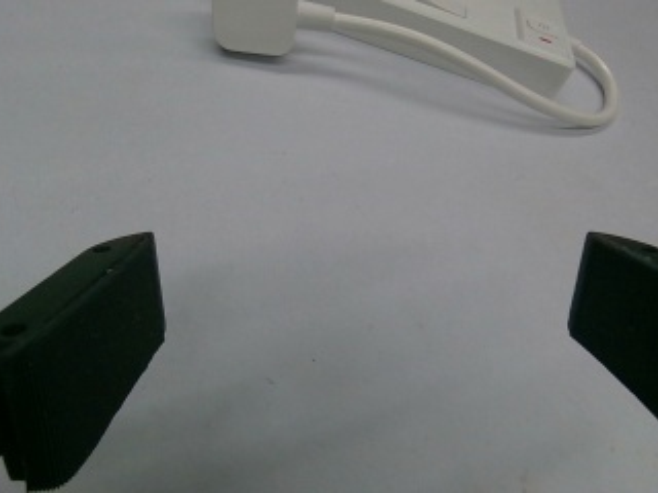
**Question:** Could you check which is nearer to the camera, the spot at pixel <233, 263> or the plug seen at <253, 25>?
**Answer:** The spot at pixel <233, 263> is in front.

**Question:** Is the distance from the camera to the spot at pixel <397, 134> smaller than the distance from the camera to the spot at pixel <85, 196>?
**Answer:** no

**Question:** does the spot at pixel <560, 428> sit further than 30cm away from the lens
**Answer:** no

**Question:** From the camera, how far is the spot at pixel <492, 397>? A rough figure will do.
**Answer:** 14cm from the camera.

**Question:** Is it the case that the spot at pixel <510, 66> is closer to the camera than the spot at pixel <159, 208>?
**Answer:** no

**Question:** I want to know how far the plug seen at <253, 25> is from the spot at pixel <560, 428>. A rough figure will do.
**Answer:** That's roughly 19cm.

